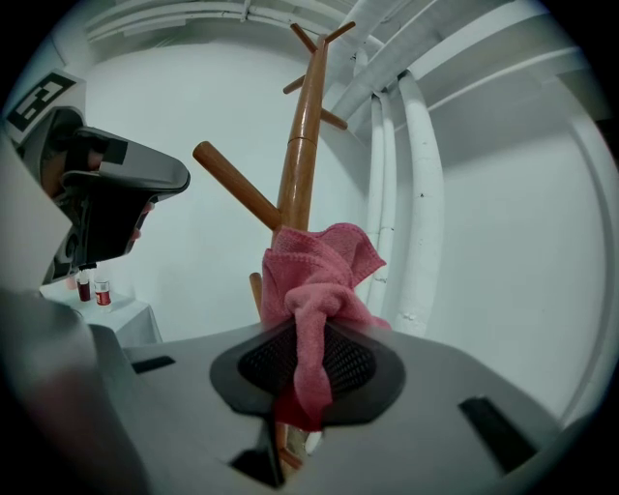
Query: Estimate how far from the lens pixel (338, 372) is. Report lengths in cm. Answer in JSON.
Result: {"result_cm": 7.4}
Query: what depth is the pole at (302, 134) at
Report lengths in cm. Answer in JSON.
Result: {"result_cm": 13.1}
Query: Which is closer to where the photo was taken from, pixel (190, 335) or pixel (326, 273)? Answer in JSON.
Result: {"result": "pixel (326, 273)"}
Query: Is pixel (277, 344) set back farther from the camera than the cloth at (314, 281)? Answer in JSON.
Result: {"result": false}
